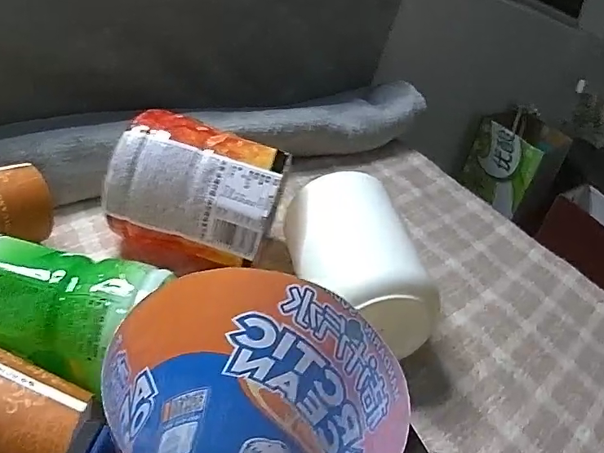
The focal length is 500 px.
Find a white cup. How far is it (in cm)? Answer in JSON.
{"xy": [345, 233], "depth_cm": 24.7}
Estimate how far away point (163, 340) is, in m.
0.098
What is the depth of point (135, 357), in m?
0.096
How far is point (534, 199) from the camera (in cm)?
69.7
